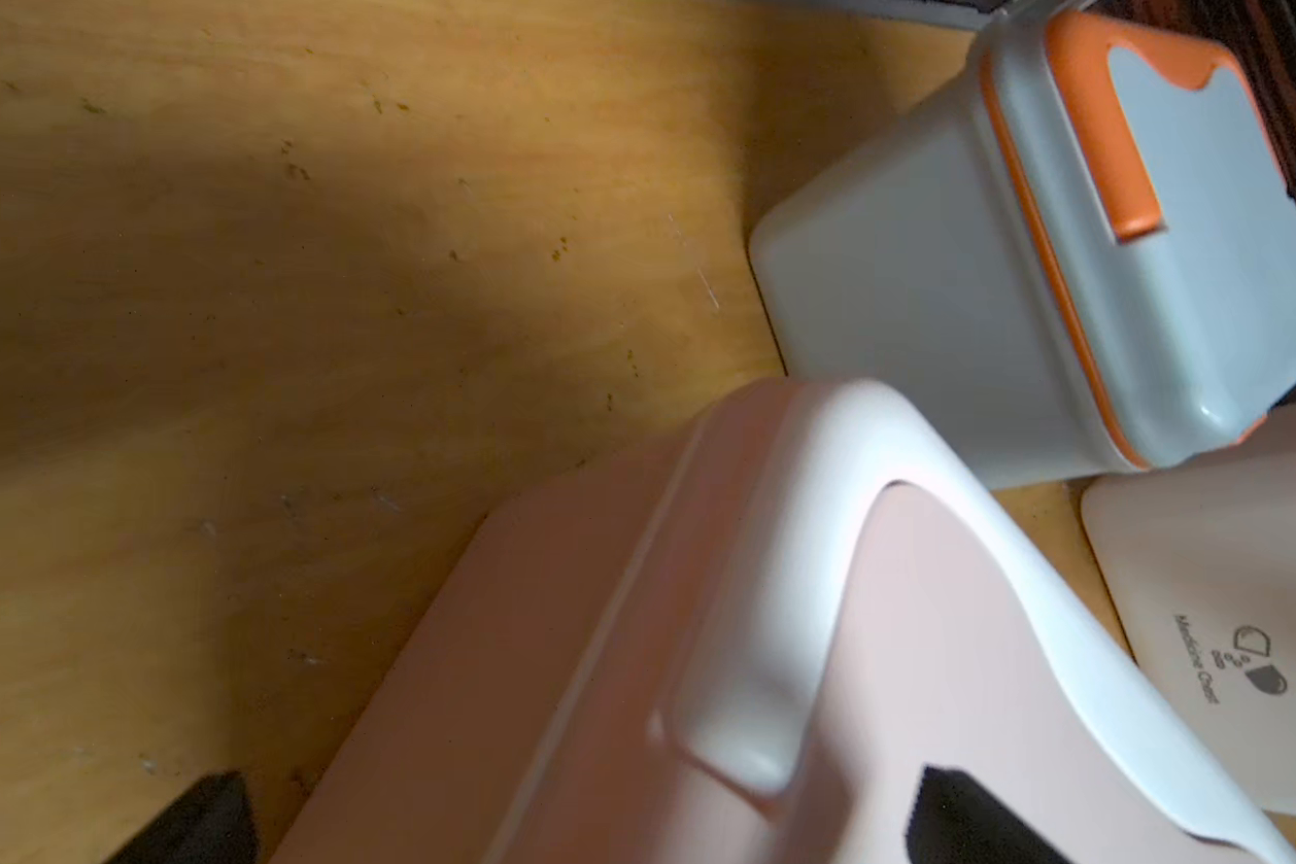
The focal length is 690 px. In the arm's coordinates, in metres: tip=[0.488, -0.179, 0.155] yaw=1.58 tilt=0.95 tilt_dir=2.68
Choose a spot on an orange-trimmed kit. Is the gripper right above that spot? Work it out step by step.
Orange-trimmed kit: pixel (1056, 274)
Spot straight below the gripper: (321, 742)
Gap right in the image ~ 0.200 m
Gap up in the image ~ 0.140 m
Image right, in the arm's axes = (cos(yaw), sin(yaw)) = (cos(1.58), sin(1.58)) = (-0.009, 1.000)
Image up, in the arm's axes = (-sin(yaw), cos(yaw)) = (-1.000, -0.009)
Move = gap right * image right + gap up * image up = 0.200 * (-0.009, 1.000) + 0.140 * (-1.000, -0.009) = (-0.142, 0.199) m
Goal = tip + move = (0.488, -0.179) + (-0.142, 0.199) = (0.346, 0.020) m
Distance to move = sqrt((-0.142)**2 + 0.199**2) = 0.244 m
Lined up (within 0.02 m)? 0.244 >= 0.02, so no
